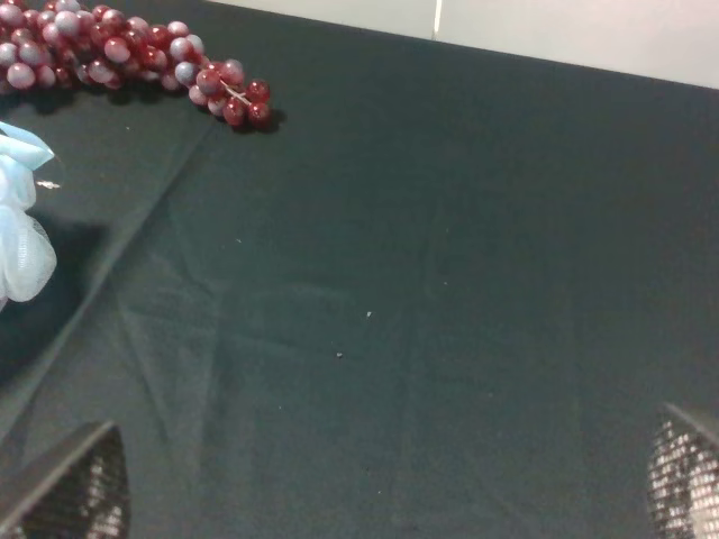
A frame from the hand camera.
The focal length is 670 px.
| point (672, 116) camera distance | 22.8 inches |
| sensor-to-point (171, 307) distance | 17.2 inches |
| point (171, 307) distance from point (703, 381) | 13.1 inches |
| farther from camera (point (703, 381) vs point (42, 190)) | Point (42, 190) |
| d(point (24, 156), point (42, 190)) | 2.6 inches |
| point (23, 38) camera distance | 21.8 inches |
| camera-to-point (24, 156) distance | 17.3 inches |
| distance from camera to point (327, 378) | 16.0 inches |
